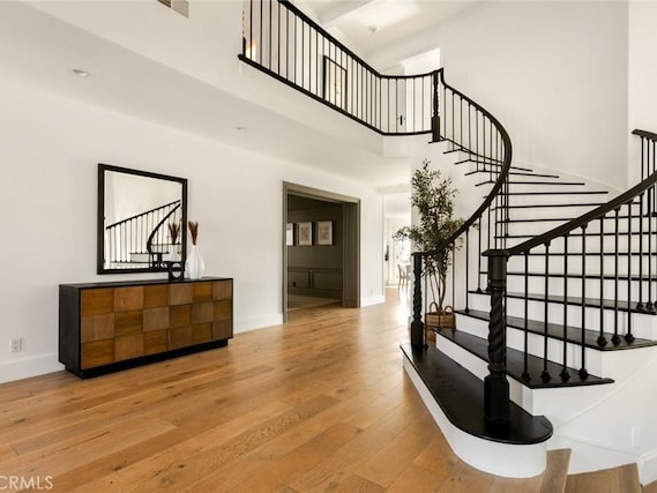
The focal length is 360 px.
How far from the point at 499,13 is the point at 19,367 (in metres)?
7.93

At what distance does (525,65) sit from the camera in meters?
5.68

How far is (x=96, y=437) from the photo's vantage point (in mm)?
2173

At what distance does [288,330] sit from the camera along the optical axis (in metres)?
5.16

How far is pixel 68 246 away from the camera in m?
3.50

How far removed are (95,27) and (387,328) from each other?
4.66 m

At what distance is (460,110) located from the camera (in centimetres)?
600

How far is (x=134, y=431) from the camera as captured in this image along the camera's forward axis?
224 cm

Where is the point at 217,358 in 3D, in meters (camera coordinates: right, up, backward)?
(-1.17, -1.19, -3.81)

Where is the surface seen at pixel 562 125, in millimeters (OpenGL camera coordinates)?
(3501, 1811, -5349)

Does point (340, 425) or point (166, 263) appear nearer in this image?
point (340, 425)

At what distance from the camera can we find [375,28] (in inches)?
277

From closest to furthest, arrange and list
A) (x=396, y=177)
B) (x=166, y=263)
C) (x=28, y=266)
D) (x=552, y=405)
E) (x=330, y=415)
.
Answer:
1. (x=552, y=405)
2. (x=330, y=415)
3. (x=28, y=266)
4. (x=166, y=263)
5. (x=396, y=177)

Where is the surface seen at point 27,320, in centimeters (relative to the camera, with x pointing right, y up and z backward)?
(-271, -67, -326)

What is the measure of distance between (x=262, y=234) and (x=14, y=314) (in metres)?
2.95

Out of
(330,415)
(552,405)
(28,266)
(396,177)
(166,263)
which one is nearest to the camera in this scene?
(552,405)

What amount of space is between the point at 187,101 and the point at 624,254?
12.9 feet

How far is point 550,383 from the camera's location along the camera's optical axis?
6.49 ft

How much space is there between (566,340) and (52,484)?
2.81m

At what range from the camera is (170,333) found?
3.75 metres

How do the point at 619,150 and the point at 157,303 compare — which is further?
the point at 619,150

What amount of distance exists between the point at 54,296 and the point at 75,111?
1.79 meters

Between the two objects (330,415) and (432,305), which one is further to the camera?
(432,305)
